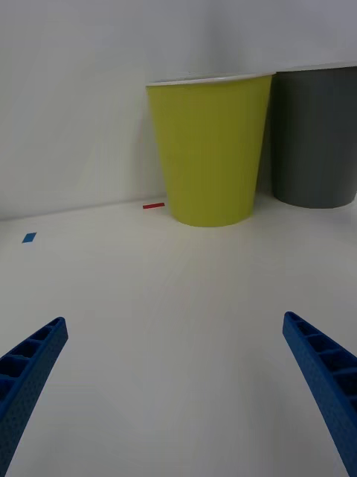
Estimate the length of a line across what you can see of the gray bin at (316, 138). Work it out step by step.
Physical span: about 23.1 cm
Opposite edges: (313, 70), (313, 208)
Span in pixels = 208 - 70 = 138 px
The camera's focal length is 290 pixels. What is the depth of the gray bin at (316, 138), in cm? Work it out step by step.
Distance from the camera = focal length * physical span / span in pixels = 290 * 23.1 / 138 = 48.5 cm
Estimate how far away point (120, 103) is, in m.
0.55
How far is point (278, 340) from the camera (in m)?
0.29
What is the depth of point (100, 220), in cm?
58.2
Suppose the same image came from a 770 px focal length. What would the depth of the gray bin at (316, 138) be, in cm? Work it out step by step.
Distance from the camera = focal length * physical span / span in pixels = 770 * 23.1 / 138 = 128.9 cm
